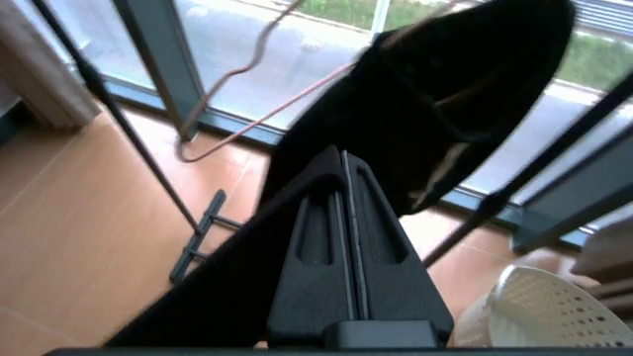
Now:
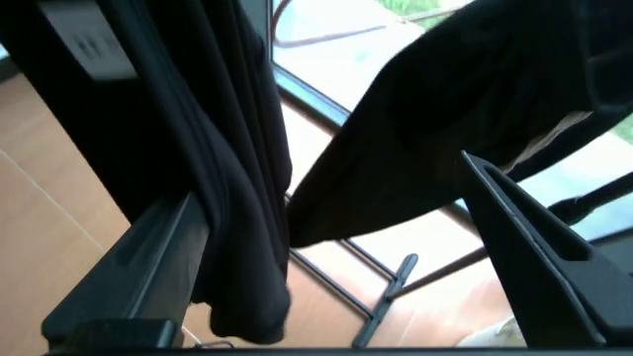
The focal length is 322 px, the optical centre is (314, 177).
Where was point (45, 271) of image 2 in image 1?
out of view
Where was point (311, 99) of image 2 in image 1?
[255, 134]
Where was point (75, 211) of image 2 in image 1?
[49, 319]
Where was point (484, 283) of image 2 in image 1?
[462, 257]
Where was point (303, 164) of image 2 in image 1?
hidden
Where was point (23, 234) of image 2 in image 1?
out of view
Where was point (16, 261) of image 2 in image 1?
out of view
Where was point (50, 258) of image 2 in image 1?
out of view
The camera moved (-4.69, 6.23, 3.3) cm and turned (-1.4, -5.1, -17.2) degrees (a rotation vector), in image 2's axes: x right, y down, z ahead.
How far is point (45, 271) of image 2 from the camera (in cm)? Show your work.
Match in image 1: out of view, so can't triangulate
Depth ≈ 99.2 cm
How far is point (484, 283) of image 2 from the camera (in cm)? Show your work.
Match in image 1: (462, 257)
Lens distortion: small
With the camera's turn undone = (462, 257) rotated by (1.4, 5.1, 17.2) degrees = (466, 298)
Shift in x = 466 − 484 = -18 px
Pixels from centre = 466 − 314 = 152 px
Depth = (focal length × move right − pixels from centre × move ahead) ÷ shift = (322 × (-4.69) − 152 × 3.3) ÷ (-18) = (-1510.18 − 501.6) ÷ (-18) = -2011.78 ÷ (-18) = 111.8 cm
